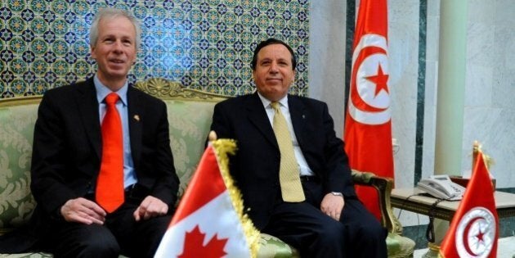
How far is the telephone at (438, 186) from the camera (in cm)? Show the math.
Edge pixels: (422, 178), (461, 198)
Actual size across the view ≈ 25.9 cm
Size in the image = √((461 − 422)² + (198 − 178)²) = 44 px
Focal length ≈ 510 px
Depth = focal length × actual size ÷ size in the image = 510 × 25.9 ÷ 44 = 300.2 cm
